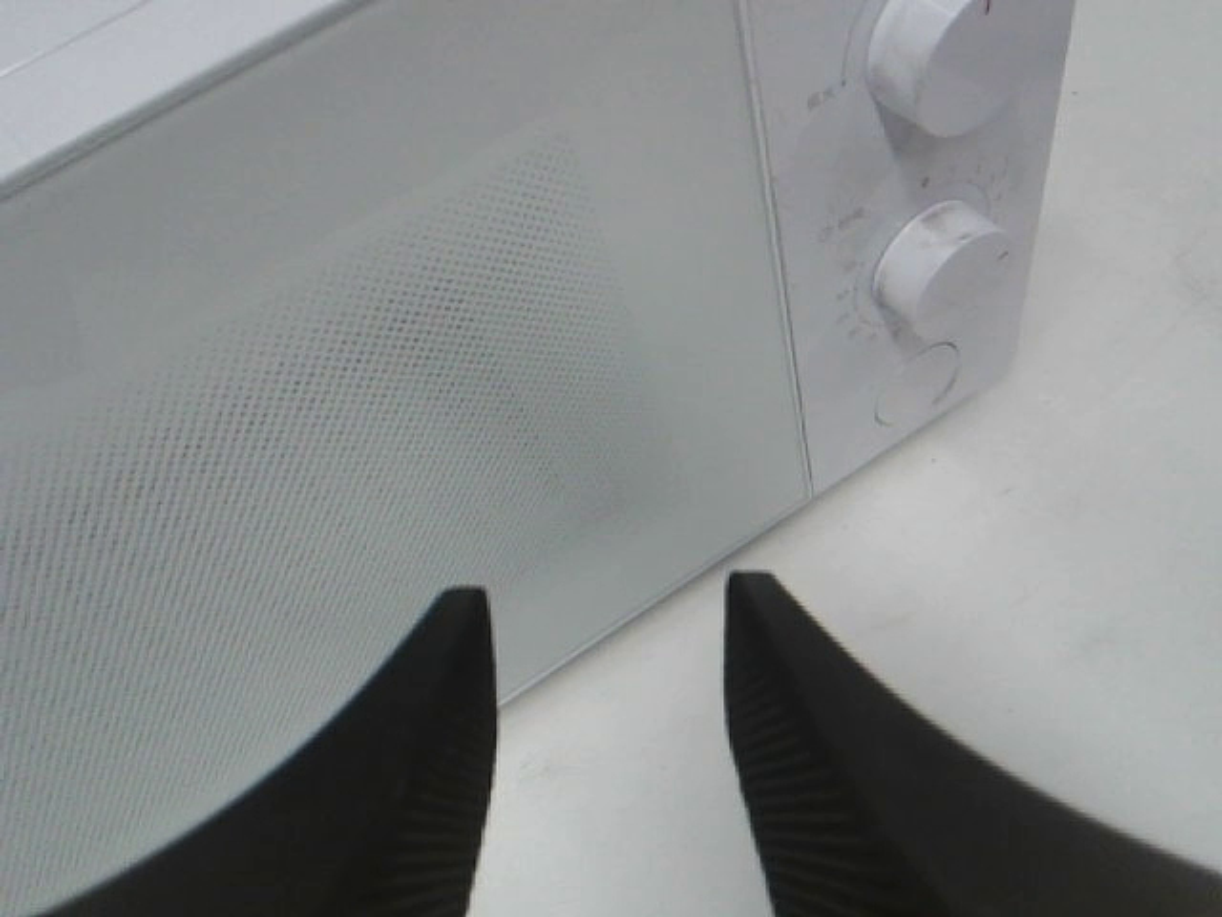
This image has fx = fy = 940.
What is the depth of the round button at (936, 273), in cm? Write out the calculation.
Actual size ≈ 3.7 cm
Edge pixels: (901, 319), (983, 216)
Size in the image = √((983 - 901)² + (319 - 216)²) = 132 px
Distance from the camera = focal length × actual size / size in the image = 940 × 3.7 / 132 = 26.3 cm
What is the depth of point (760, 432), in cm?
30.5
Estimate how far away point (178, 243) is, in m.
0.172
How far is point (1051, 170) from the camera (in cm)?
44.1
